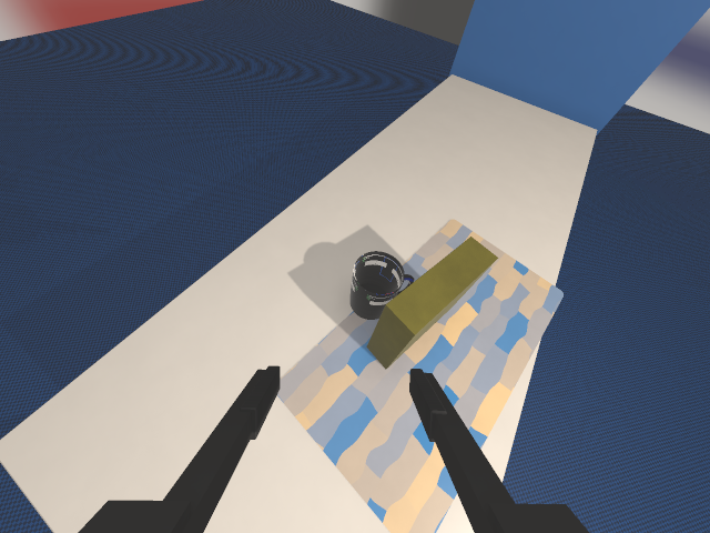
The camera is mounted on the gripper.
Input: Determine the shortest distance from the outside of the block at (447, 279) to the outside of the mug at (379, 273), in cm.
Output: 2
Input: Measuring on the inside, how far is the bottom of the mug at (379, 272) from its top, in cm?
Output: 10
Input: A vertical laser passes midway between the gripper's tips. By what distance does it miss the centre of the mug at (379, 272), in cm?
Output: 21
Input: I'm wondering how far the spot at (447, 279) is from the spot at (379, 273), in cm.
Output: 17
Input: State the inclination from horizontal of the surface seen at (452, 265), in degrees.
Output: 0
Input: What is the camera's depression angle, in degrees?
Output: 56
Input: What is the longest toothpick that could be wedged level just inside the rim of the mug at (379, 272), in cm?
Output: 8
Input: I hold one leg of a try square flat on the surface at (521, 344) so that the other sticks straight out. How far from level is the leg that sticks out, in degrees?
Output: 90
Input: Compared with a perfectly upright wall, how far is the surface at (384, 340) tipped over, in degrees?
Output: 0
